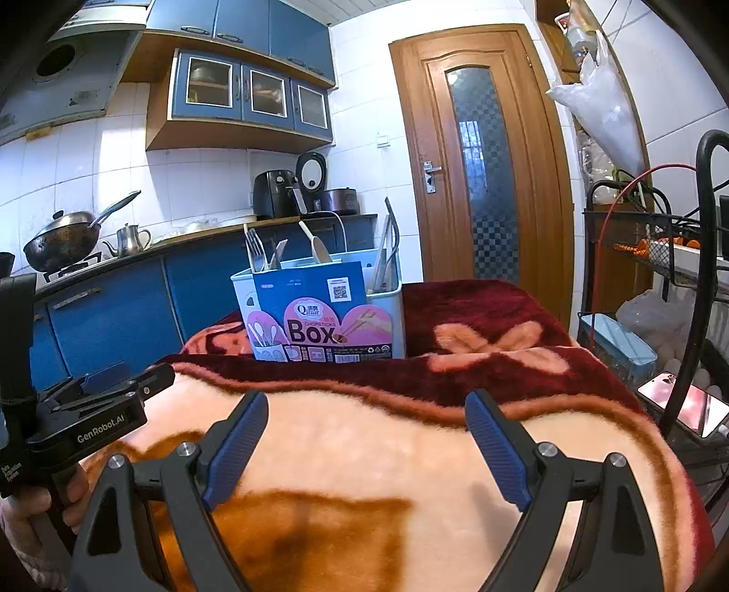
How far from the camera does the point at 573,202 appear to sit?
3.355ft

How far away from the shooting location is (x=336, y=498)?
0.132 m

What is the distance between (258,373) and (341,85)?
1896mm

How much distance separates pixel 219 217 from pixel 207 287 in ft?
2.310

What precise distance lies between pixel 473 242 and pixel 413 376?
51.80 inches

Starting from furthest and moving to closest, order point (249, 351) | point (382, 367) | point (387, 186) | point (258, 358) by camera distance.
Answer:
point (387, 186)
point (249, 351)
point (258, 358)
point (382, 367)

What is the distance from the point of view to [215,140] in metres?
1.047

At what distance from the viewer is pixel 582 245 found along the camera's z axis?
3.507ft

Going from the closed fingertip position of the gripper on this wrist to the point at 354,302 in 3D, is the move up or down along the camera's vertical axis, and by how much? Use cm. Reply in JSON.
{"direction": "up", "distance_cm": 5.0}

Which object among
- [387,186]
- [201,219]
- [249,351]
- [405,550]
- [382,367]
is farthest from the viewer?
[387,186]

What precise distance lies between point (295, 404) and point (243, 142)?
59.84 inches

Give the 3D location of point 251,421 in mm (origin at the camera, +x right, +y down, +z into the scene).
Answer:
(-43, 40, 94)

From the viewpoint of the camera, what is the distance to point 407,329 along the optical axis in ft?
1.170

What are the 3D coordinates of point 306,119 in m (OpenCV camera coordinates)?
(-0.337, -1.129, 1.294)

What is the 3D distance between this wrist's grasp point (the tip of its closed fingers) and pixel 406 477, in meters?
0.062

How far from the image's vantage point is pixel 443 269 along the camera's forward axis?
4.895ft

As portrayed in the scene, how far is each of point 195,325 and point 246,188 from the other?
994 millimetres

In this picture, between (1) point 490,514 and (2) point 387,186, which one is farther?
(2) point 387,186

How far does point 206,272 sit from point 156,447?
0.702 metres

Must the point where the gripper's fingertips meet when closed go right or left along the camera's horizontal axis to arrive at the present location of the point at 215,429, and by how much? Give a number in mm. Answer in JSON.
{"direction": "left", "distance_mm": 52}

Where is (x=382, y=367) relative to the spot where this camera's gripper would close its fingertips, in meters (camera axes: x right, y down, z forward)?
(0.016, 0.014, 0.141)

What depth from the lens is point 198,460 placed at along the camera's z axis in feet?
0.209

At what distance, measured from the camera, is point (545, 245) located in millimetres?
1180

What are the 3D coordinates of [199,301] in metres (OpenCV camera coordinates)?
(-0.502, -0.046, 0.739)

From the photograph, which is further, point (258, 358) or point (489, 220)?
point (489, 220)

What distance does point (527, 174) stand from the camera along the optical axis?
1.100 meters

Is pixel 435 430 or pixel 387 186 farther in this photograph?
pixel 387 186
